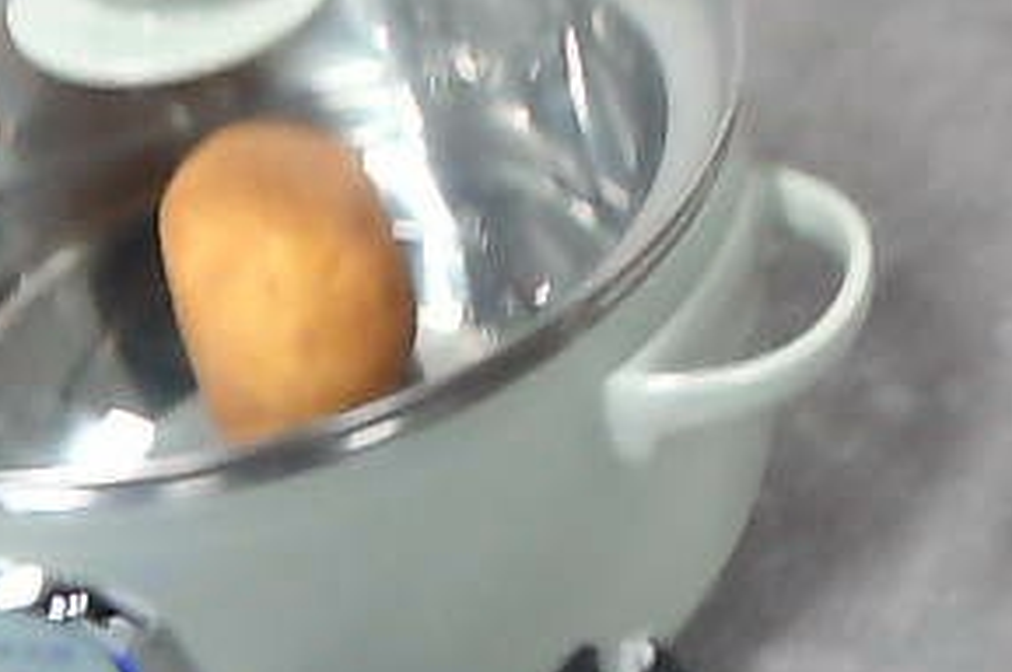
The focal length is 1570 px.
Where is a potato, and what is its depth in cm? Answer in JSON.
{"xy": [285, 278], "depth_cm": 35.7}
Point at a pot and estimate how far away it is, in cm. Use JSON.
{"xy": [351, 561], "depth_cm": 29.3}
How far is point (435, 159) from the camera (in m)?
0.435
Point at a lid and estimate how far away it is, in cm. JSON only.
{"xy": [225, 141], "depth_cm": 38.1}
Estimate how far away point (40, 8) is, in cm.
31.9
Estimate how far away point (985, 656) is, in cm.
39.2
